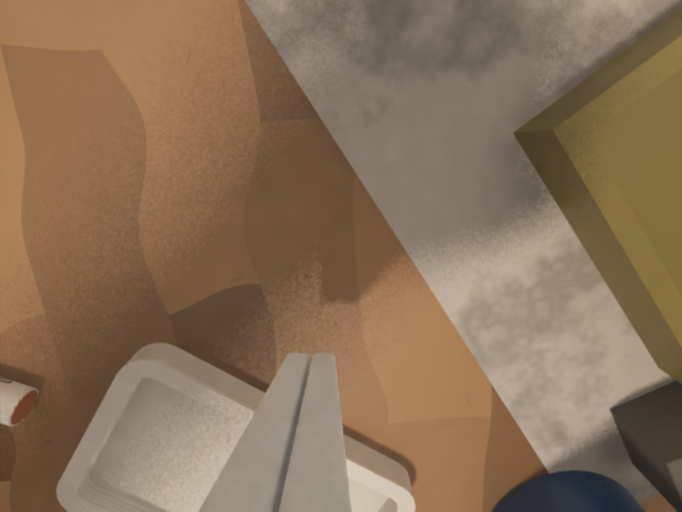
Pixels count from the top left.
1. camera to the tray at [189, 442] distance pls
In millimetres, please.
160
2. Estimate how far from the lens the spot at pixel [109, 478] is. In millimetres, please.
164
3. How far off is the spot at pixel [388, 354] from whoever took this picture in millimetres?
153
